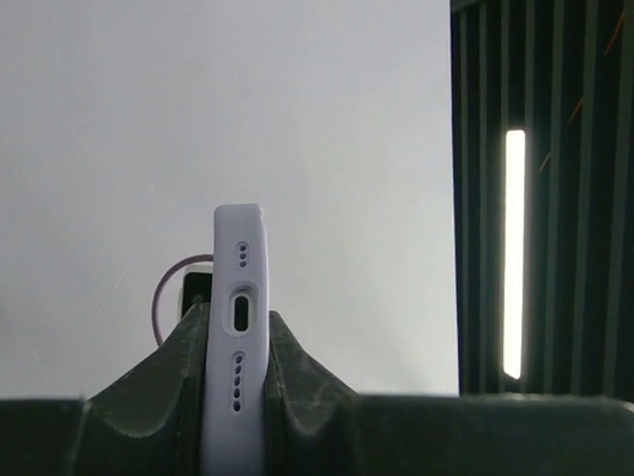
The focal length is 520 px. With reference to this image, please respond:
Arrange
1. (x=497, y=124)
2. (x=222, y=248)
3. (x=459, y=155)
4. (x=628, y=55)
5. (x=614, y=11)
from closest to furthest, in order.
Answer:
(x=222, y=248) → (x=628, y=55) → (x=614, y=11) → (x=497, y=124) → (x=459, y=155)

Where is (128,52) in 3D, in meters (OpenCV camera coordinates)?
(-0.282, -0.279, 0.749)

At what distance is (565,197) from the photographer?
7.446ft

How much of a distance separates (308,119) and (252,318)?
790 mm

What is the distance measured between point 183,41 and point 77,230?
1.098 ft

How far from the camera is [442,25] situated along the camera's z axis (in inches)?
36.33

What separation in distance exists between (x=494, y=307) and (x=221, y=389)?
287.8cm

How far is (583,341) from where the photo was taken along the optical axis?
223.7cm

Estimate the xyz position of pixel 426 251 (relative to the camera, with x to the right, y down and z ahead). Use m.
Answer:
(0.195, 0.025, 0.988)

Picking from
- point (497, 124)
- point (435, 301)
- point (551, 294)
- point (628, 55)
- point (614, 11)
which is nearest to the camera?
point (435, 301)

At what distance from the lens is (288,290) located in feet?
2.96

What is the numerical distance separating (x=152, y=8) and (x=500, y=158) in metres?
2.19

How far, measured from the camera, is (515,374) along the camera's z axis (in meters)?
2.66

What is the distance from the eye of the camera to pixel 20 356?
760 millimetres

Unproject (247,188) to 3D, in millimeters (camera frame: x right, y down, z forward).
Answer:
(-116, -81, 848)

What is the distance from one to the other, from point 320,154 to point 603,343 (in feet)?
6.14

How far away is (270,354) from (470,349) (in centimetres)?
313.3

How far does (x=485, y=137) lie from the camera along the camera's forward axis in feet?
8.81

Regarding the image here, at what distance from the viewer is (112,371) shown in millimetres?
815

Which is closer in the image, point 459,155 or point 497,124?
point 497,124

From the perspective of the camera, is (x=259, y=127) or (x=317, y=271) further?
(x=317, y=271)

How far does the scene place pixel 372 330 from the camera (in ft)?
3.20

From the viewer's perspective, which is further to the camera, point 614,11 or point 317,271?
point 614,11
